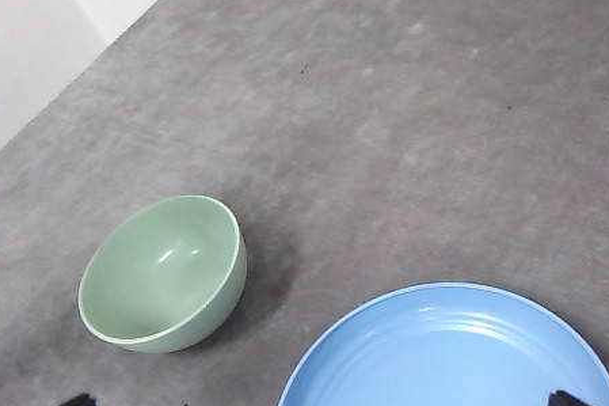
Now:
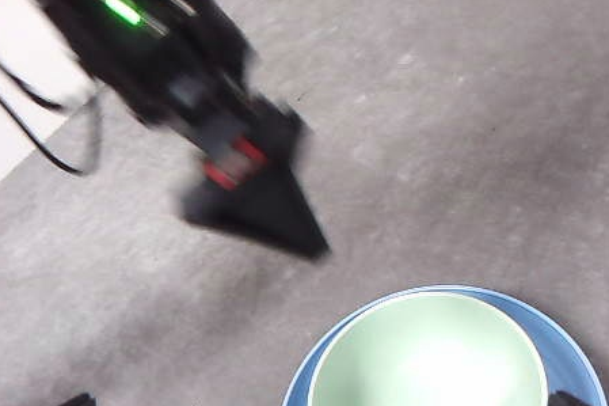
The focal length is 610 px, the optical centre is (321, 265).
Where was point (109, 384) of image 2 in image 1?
[99, 378]
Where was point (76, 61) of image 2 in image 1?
moved
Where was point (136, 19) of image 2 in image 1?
moved
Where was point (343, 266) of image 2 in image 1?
[345, 256]
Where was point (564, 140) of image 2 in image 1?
[586, 121]
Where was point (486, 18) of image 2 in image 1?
out of view
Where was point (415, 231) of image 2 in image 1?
[422, 219]
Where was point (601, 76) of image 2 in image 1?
out of view
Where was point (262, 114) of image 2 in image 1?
moved
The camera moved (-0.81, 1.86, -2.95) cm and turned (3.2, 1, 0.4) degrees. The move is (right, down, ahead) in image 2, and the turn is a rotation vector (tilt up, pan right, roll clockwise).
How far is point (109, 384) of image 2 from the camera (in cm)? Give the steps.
Same point in image 1: (99, 378)
Lens distortion: small
Without the rotation = (99, 378) rotated by (-3.2, -1, -0.4) degrees = (85, 416)
Shift in y = 416 − 384 = 32 px
Pixels from centre = 416 − 265 = 151 px
Depth = (focal length × move down − pixels from centre × move ahead) / shift = (610 × 1.86 − 151 × (-2.95)) / 32 = (1134.6 − (-445.45)) / 32 = 1580.05 / 32 = 49.4 cm
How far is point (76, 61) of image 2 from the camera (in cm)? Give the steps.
Same point in image 1: it moved, so can't triangulate
Depth ≈ 27.0 cm
